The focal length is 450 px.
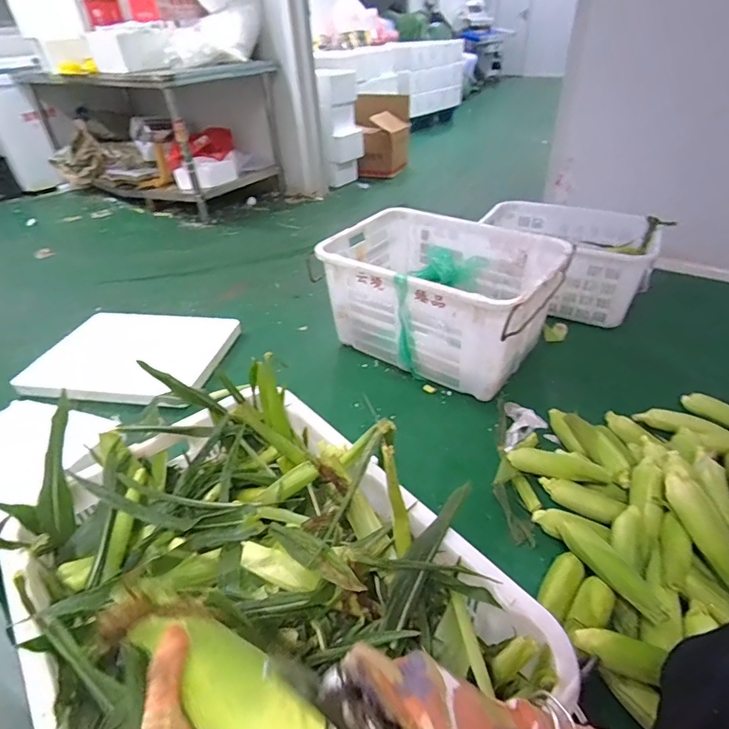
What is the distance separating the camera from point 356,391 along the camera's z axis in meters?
1.385

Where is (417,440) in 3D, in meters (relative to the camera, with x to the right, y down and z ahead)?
(0.145, 0.207, 1.230)

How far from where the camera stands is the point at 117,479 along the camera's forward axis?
2.264 ft

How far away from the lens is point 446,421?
1.259 metres

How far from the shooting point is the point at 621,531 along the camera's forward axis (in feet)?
2.880

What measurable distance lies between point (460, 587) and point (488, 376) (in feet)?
2.573

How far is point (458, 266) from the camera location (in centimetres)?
160.4

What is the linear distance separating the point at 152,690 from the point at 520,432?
107.8 cm

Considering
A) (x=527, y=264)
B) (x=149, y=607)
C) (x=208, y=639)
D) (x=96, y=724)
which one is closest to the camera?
(x=208, y=639)

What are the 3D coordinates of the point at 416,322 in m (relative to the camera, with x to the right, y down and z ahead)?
(0.152, -0.122, 1.303)

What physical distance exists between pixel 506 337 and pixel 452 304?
0.539 ft

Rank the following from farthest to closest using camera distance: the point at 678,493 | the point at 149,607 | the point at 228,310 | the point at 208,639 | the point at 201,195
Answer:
the point at 201,195 > the point at 228,310 > the point at 678,493 > the point at 149,607 > the point at 208,639

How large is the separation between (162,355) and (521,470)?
1.175 meters

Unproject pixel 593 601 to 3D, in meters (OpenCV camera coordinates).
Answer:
(0.412, 0.426, 0.811)

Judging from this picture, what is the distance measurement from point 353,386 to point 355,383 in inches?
0.52

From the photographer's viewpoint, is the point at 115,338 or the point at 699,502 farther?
the point at 115,338

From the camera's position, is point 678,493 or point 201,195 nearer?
point 678,493

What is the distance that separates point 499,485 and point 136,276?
177.5cm

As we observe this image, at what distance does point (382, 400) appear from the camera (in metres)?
1.344

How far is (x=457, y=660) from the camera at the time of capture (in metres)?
0.512

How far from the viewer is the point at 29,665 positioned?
48.5 centimetres

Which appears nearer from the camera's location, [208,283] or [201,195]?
[208,283]

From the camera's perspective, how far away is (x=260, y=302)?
75.59 inches
